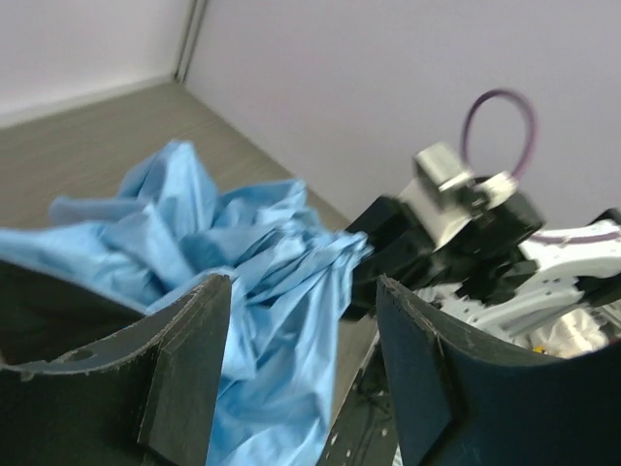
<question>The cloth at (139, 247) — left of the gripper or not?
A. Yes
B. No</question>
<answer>A</answer>
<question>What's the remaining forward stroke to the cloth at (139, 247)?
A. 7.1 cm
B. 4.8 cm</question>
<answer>A</answer>
